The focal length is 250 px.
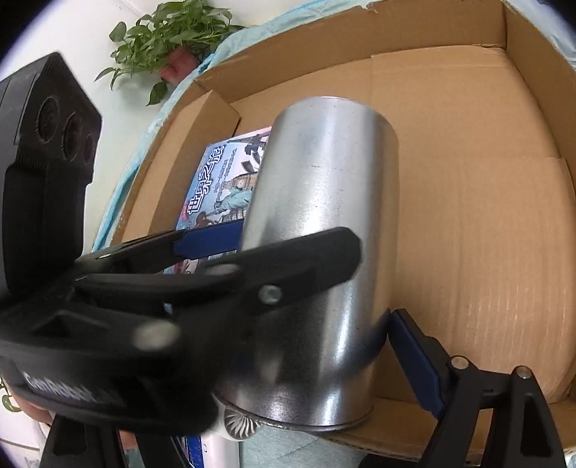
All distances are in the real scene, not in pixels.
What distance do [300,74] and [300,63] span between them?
0.020 meters

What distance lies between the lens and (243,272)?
6.2 cm

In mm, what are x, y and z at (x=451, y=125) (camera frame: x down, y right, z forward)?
(-86, 125, 149)

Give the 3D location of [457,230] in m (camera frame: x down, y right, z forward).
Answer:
(-0.003, 0.103, 0.127)

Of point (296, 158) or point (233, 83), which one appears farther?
point (233, 83)

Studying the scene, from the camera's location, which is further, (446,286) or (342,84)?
(342,84)

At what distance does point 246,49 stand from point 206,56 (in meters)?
0.598

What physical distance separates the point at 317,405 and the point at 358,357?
0.024 meters

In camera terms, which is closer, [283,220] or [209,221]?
[283,220]

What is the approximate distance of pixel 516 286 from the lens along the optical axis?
0.094 m

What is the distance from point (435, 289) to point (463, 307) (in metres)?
0.020

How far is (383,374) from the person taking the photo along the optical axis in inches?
4.67

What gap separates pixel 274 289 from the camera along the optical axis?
0.212 feet

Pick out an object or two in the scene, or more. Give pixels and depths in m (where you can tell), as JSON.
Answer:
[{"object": "potted plant", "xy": [175, 37]}, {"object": "box", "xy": [484, 204], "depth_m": 0.120}, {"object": "can", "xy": [327, 183], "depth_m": 0.098}]

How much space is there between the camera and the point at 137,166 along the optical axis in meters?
0.458

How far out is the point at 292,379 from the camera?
0.076m

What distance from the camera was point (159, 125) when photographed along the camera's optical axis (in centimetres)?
49.5

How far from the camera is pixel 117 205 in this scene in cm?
45.1
